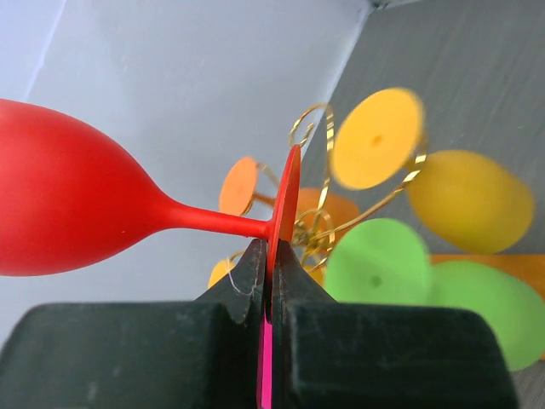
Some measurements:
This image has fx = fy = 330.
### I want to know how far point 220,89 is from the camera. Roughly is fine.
roughly 74 cm

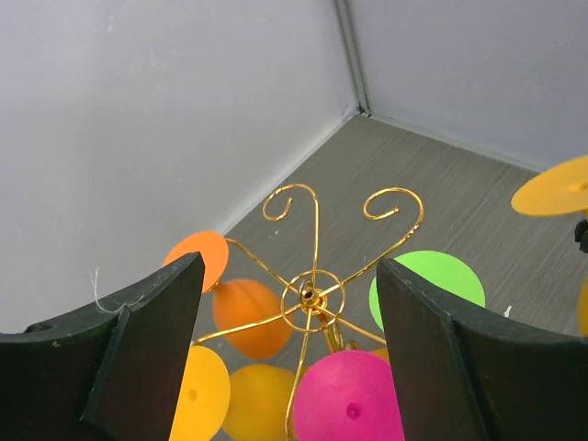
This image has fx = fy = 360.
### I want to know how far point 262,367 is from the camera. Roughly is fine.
roughly 37 cm

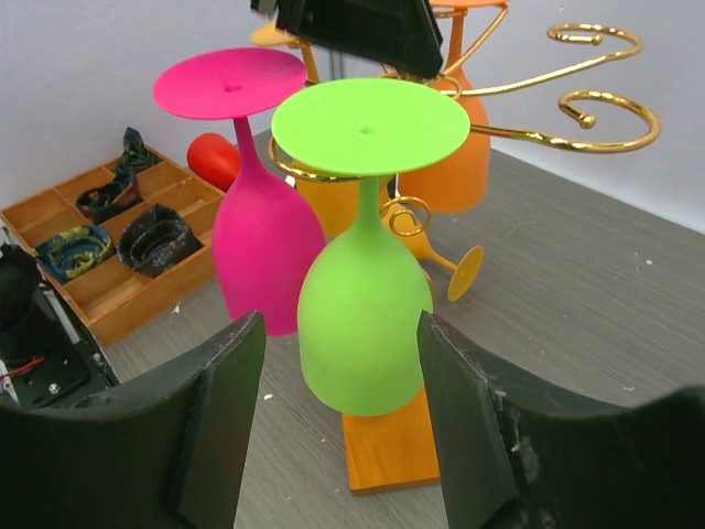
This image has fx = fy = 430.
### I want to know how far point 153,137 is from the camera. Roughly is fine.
roughly 80 cm

